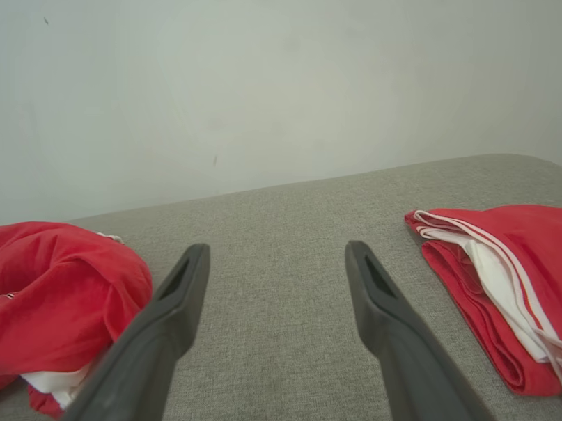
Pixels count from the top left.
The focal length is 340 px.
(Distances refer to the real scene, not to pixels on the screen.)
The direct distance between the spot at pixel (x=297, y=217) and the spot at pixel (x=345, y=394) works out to 18.6cm.
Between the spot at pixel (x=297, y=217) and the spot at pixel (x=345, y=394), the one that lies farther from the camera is the spot at pixel (x=297, y=217).
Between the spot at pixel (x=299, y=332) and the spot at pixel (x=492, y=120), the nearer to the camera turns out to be the spot at pixel (x=299, y=332).
